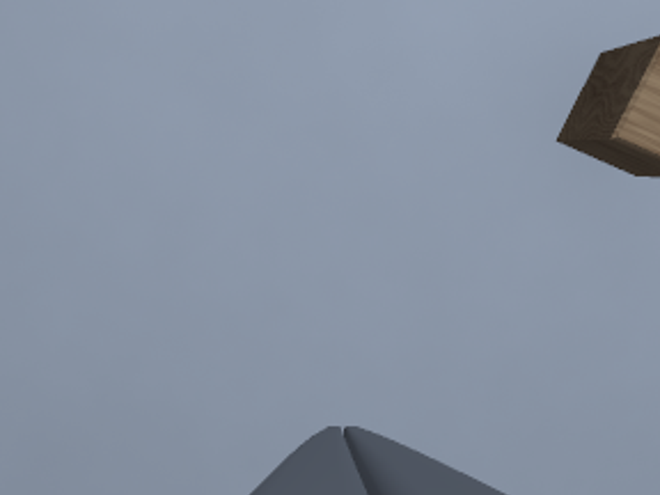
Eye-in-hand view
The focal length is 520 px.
Prompt: Tell me how far into the scene pixel (422, 287) sits, measured from the camera. I need it in cm.
Response: The camera is 19.4 centimetres from pixel (422, 287).

Prompt: What's the additional depth of pixel (635, 422) compared with the cube at (658, 108)? I need it in cm.
Response: Just about 5.5 centimetres.

Prompt: Say the depth of pixel (601, 161). I need it in cm.
Response: Somewhere near 19.4 centimetres.

Prompt: Along the viewing direction, how far away is pixel (596, 493)? I need it in cm.
Response: The camera is 21.8 centimetres from pixel (596, 493).

